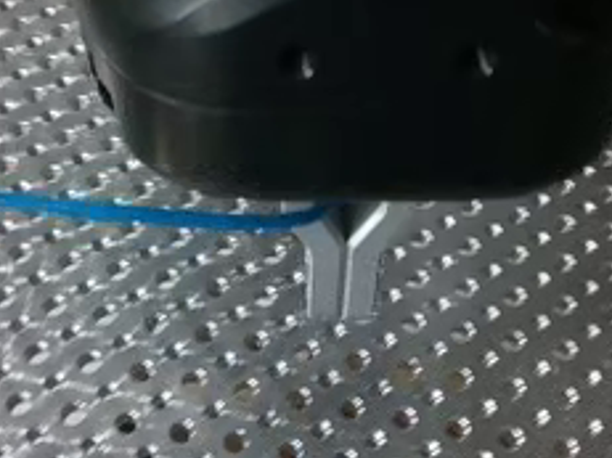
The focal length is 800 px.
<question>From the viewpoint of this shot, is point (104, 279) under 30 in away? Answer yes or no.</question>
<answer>yes</answer>
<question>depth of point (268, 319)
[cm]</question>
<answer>32 cm</answer>
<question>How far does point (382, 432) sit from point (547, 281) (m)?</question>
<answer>0.10 m</answer>
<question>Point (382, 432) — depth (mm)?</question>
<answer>297 mm</answer>
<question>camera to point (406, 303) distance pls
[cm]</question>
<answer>33 cm</answer>
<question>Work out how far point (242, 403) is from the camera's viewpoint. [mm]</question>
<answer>297 mm</answer>
